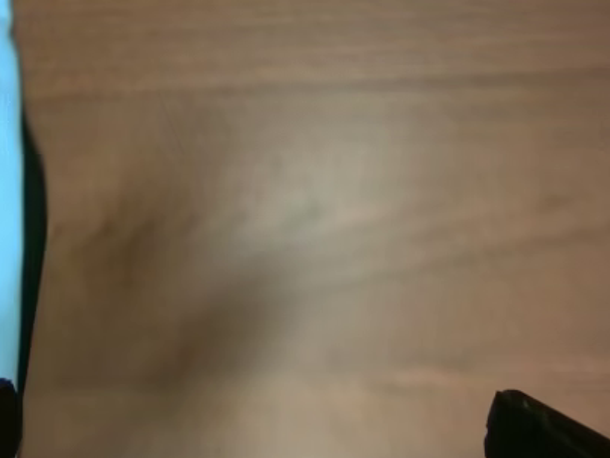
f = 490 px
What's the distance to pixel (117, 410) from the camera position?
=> Roughly 13.0in.
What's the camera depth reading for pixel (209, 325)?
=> Roughly 13.4in.
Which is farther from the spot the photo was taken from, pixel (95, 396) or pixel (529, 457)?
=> Pixel (95, 396).
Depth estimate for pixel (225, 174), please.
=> Roughly 13.4in.
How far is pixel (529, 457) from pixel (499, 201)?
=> Roughly 12.2in.
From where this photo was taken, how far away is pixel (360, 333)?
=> Roughly 14.0in.
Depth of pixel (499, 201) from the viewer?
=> Roughly 14.6in.
